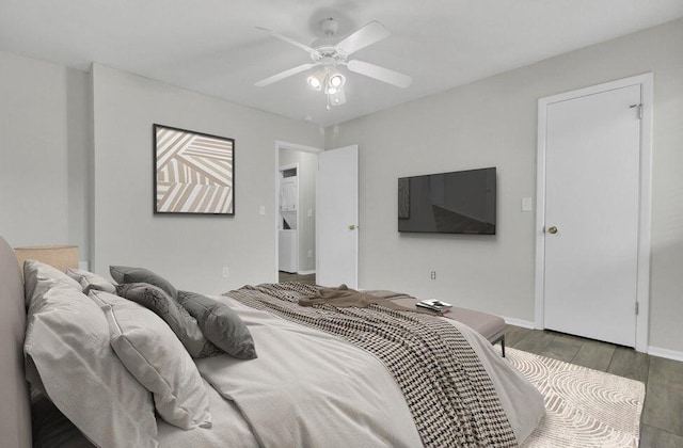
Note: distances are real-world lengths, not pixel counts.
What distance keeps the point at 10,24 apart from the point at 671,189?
5230 millimetres

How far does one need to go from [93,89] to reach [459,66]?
3.52 meters

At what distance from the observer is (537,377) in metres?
2.25

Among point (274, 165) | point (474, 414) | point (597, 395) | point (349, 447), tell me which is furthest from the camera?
point (274, 165)

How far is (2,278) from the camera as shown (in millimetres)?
912

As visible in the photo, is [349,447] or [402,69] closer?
[349,447]

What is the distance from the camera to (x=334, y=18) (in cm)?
252

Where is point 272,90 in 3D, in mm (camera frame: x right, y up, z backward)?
(-786, 1529, -3877)

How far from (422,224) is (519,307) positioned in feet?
4.43

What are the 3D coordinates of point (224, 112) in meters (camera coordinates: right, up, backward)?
(-1.45, 1.38, -4.21)

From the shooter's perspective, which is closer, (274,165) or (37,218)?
(37,218)

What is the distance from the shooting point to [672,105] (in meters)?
2.61

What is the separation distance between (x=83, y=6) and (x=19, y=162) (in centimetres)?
156

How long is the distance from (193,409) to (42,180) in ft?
11.0

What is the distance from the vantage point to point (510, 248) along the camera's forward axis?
11.3 feet

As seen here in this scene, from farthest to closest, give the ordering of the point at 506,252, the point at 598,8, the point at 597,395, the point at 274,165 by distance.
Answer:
the point at 274,165 > the point at 506,252 > the point at 598,8 > the point at 597,395

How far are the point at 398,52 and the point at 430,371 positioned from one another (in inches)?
106

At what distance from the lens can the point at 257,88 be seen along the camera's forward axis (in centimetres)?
382

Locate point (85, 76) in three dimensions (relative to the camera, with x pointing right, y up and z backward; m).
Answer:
(-2.57, 1.49, -3.42)

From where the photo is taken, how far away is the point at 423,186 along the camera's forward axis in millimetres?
4074

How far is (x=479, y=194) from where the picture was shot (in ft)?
11.8

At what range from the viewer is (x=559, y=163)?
3.12 metres

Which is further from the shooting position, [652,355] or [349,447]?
[652,355]
